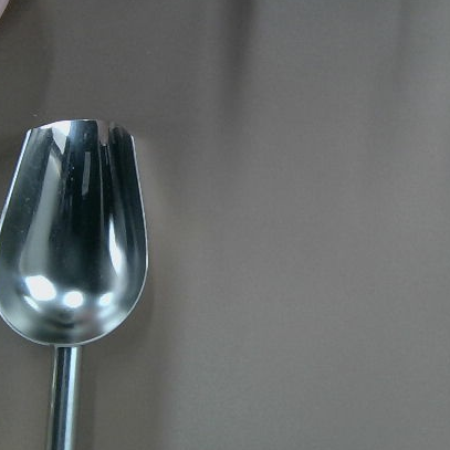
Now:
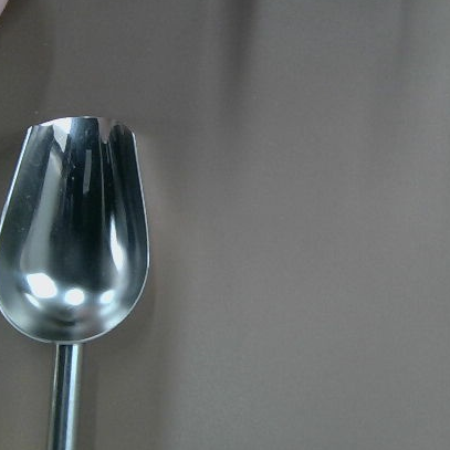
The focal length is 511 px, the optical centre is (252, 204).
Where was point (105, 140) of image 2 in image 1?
[104, 143]
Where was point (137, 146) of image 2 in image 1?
[136, 149]
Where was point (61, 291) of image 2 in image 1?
[60, 293]
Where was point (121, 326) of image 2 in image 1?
[119, 328]
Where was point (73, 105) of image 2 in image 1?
[72, 108]
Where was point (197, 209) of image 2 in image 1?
[196, 211]
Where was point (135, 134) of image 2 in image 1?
[134, 137]
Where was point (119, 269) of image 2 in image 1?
[118, 271]
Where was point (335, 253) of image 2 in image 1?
[333, 256]
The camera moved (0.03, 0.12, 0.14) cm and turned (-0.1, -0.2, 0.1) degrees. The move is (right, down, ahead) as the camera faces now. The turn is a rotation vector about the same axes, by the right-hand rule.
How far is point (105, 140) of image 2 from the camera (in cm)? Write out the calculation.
In image 1: (104, 143)
Lens distortion: small
Without the rotation = (104, 143) rotated by (0.1, 0.2, -0.1) degrees = (106, 142)
Parallax in y = 142 - 140 = 2 px, too small to triangulate
Depth by eye ≈ 34.3 cm
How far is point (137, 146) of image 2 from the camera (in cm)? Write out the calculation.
In image 1: (136, 149)
Lens distortion: small
Without the rotation = (136, 149) rotated by (0.1, 0.2, -0.1) degrees = (138, 148)
Parallax in y = 148 - 146 = 2 px, too small to triangulate
Depth by eye ≈ 35.7 cm
